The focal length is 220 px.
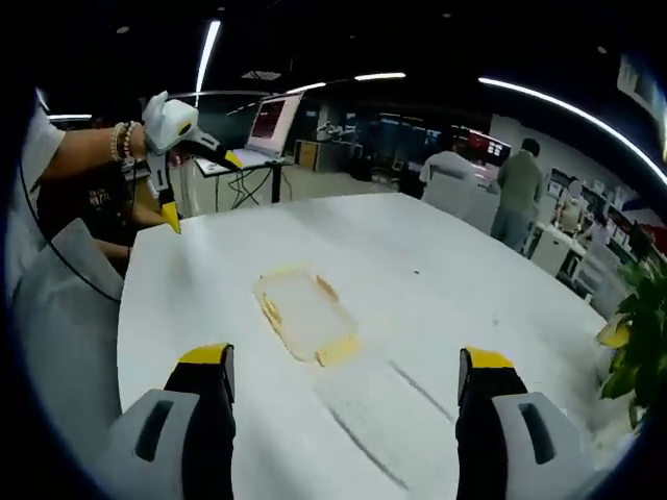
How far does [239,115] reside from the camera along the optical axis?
4.40m

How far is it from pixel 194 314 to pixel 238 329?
0.08m

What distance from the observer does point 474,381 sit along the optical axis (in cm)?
6.5

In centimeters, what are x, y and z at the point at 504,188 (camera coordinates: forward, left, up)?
(185.2, -178.0, 71.9)

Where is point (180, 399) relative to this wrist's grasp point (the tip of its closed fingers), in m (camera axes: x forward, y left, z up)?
(-0.076, 0.071, 0.001)

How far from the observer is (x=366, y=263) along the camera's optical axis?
1.577 ft

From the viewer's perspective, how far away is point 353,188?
4.27 m

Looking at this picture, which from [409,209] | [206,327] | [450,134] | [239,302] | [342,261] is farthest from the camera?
[450,134]

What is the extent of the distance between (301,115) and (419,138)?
314.4 cm

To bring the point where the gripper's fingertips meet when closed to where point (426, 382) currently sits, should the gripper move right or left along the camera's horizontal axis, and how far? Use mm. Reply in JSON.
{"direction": "right", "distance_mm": 103}

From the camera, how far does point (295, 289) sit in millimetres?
369

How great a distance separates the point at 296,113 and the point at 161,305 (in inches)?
25.78

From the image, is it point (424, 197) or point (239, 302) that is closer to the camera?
point (239, 302)

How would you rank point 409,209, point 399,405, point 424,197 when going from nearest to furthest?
1. point 399,405
2. point 409,209
3. point 424,197

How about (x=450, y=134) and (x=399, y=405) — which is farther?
(x=450, y=134)

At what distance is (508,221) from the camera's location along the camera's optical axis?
1.88 metres

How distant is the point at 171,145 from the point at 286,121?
1.647 feet

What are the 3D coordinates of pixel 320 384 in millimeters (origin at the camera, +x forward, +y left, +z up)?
(231, 26, -158)

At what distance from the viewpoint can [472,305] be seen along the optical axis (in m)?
0.40

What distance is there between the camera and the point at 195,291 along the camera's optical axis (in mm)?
316

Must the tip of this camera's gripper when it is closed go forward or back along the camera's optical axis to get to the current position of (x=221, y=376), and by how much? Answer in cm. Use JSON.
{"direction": "back", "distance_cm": 5.4}

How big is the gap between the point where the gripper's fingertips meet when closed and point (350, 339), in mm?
184

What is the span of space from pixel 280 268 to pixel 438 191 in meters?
1.18

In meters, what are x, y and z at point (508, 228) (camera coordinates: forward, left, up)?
(1.898, -1.808, 0.273)

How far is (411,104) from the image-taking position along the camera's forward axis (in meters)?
4.29

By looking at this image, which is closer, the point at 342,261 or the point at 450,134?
the point at 342,261

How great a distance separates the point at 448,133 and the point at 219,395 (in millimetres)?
5823
